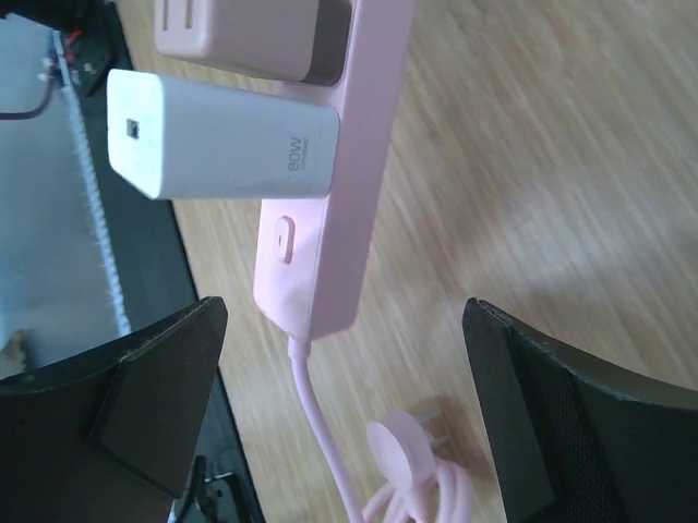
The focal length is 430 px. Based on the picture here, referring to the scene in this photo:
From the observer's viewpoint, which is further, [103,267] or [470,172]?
[103,267]

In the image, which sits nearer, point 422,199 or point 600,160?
point 600,160

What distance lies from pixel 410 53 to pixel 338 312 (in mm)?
160

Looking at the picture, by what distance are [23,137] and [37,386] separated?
675 mm

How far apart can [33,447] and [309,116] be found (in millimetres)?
105

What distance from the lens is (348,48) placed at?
132 millimetres

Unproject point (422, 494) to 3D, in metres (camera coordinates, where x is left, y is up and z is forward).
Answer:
(-0.036, -0.116, 0.211)

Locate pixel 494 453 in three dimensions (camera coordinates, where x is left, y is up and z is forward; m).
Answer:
(-0.040, -0.054, 0.118)

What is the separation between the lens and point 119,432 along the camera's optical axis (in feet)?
0.285

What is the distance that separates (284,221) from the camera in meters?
0.160

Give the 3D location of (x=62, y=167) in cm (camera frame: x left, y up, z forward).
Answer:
(34.5, 11.3, 50.7)

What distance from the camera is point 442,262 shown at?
22.9 centimetres

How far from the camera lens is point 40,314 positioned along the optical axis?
1.806ft

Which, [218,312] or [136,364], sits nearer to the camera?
[136,364]

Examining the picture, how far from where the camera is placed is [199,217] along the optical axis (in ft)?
1.164

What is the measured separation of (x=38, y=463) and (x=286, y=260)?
0.344 feet

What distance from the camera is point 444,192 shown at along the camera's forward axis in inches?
8.97

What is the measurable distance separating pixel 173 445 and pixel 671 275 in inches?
7.51

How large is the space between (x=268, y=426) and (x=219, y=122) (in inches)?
9.82

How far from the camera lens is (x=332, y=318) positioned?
0.543ft

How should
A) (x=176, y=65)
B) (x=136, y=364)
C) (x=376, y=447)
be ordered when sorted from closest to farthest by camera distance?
(x=136, y=364) < (x=376, y=447) < (x=176, y=65)

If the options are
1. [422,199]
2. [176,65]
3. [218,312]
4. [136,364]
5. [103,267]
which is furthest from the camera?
[103,267]

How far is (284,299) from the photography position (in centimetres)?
16.8
